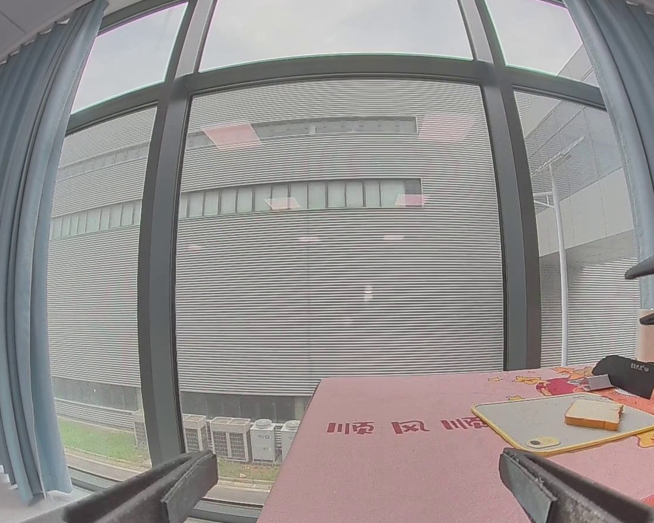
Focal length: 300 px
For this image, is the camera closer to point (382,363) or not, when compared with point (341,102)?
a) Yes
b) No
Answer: a
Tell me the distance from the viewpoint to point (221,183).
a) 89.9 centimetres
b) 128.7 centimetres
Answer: b
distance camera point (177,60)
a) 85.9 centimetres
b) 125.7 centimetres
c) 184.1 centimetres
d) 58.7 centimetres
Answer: b
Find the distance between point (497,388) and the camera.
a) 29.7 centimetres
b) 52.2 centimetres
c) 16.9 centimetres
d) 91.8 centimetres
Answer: b
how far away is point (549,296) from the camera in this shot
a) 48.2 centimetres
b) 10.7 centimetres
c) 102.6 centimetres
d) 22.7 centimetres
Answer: c
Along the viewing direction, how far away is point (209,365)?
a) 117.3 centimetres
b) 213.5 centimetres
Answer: a
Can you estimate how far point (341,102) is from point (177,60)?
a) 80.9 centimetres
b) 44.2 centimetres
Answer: a
